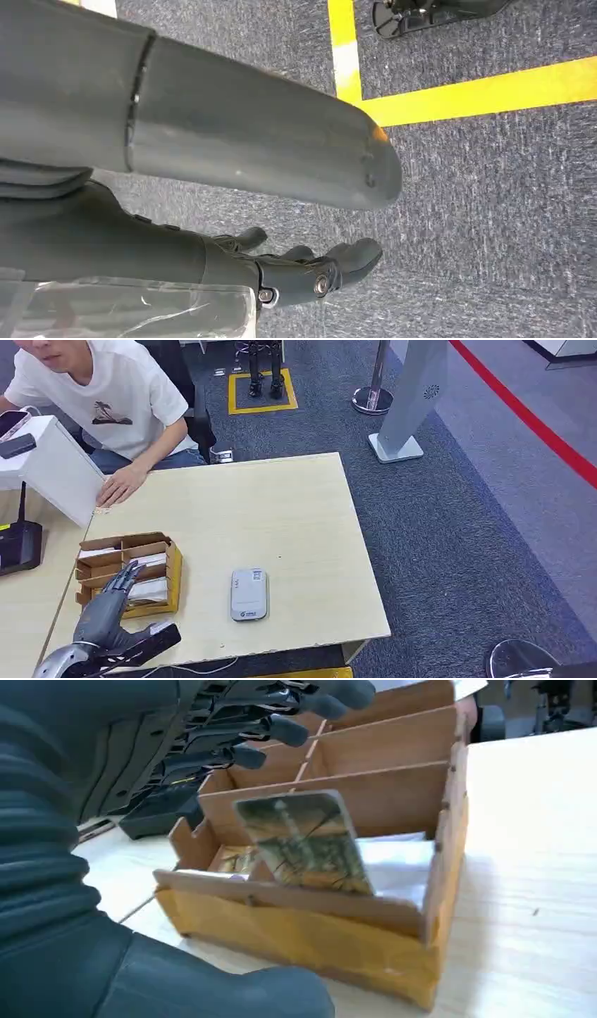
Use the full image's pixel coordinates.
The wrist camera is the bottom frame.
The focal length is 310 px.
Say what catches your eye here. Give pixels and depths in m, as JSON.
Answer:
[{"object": "card", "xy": [302, 845], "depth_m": 0.139}]

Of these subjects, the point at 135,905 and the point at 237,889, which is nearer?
the point at 237,889

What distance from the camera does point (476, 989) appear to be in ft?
0.530

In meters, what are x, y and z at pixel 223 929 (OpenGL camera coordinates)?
(-0.054, -0.058, -0.224)

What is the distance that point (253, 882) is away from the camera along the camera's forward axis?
179mm

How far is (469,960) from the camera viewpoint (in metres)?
0.178

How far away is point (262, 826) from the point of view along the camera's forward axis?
141mm

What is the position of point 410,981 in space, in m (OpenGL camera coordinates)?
(0.057, -0.067, -0.155)

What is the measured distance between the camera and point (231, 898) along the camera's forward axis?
0.644 feet

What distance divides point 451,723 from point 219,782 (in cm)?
19.7

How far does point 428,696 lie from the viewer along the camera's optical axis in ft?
0.702

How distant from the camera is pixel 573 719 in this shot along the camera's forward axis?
6.461ft

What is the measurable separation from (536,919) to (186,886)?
0.231 metres

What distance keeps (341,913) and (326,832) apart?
0.161 ft

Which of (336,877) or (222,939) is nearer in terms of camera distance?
(336,877)

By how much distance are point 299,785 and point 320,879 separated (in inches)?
3.42

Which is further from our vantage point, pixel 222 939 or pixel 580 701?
pixel 580 701

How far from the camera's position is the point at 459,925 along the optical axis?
0.201m
